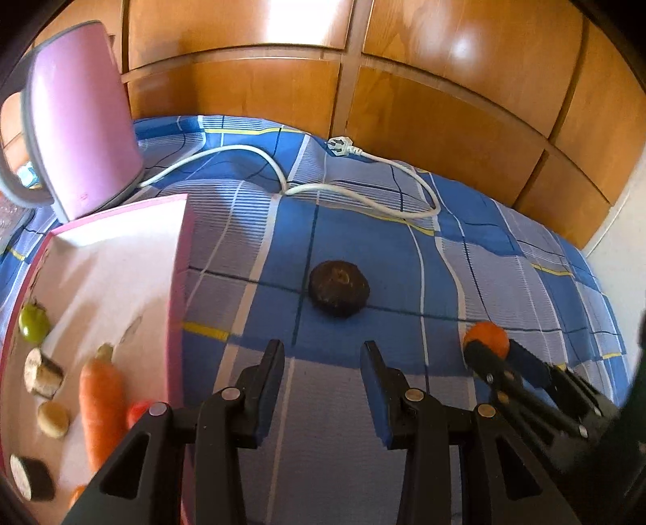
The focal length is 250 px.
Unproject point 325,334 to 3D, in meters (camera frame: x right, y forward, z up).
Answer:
(0.003, 0.160, -0.034)

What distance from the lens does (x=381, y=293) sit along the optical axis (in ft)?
0.604

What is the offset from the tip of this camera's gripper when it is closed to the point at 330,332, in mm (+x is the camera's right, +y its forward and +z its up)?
(7, 31, 1)

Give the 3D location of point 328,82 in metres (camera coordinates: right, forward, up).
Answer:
(0.011, 0.262, 0.276)

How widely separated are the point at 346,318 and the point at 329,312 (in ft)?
0.044

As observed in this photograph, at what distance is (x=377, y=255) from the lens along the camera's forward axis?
20.0 cm

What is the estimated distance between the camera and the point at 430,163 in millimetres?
343

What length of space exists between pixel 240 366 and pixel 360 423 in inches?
3.10

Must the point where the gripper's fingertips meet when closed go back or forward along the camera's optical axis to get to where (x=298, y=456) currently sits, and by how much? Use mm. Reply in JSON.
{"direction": "back", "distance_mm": 22}

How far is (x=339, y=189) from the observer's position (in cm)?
21.2

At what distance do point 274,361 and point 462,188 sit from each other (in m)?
0.373

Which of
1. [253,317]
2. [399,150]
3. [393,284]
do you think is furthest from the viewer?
[399,150]

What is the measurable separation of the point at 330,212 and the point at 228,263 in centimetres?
9.6

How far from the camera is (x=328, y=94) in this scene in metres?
0.276

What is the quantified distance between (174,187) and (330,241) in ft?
0.572

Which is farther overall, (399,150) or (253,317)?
(399,150)

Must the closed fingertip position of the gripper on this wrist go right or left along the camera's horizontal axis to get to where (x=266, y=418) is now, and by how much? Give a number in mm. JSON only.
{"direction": "left", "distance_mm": 18}

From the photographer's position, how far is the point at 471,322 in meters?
0.180

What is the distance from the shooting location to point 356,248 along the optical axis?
0.199m

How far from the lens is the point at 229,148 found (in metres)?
0.283

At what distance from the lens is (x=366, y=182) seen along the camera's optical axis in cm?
26.4

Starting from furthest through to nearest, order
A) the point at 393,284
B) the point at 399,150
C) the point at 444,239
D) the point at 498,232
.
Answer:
the point at 399,150 > the point at 498,232 > the point at 444,239 > the point at 393,284

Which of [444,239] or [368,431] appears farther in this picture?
[444,239]

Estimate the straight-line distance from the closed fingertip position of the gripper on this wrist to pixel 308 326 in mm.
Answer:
32

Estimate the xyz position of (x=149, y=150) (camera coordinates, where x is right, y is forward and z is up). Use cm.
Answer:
(-27.2, 28.3, 20.9)

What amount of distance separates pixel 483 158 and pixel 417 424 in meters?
0.433

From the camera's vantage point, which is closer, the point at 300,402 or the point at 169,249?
the point at 300,402
